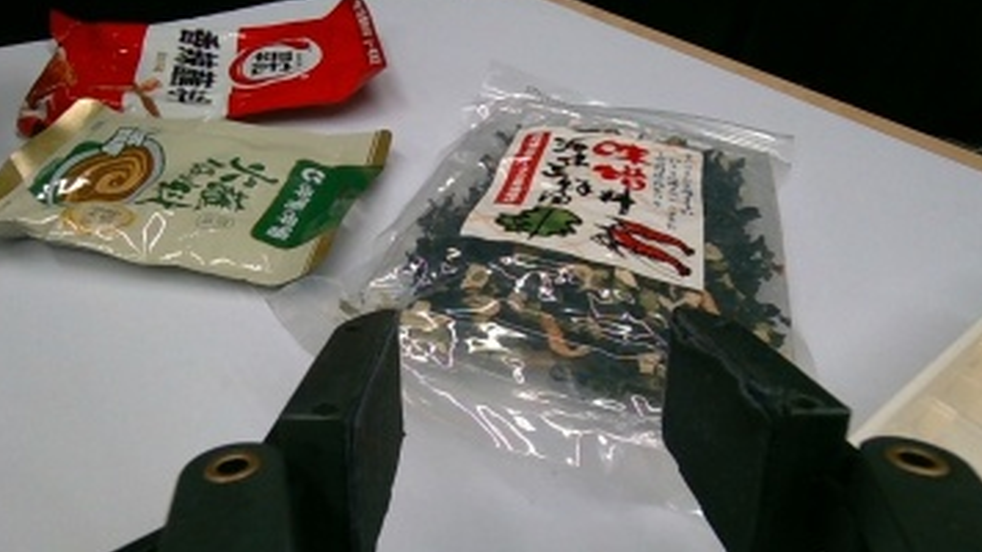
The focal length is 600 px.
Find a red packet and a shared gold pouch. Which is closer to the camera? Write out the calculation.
Red packet: pixel (188, 70), depth ~ 39.5 cm
Shared gold pouch: pixel (216, 197), depth ~ 28.7 cm
Depths: 28.7 < 39.5
Closer: shared gold pouch
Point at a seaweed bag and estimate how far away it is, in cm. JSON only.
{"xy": [591, 219], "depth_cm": 26.1}
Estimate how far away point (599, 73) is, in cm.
44.3
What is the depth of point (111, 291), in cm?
25.4
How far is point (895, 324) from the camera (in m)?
0.262
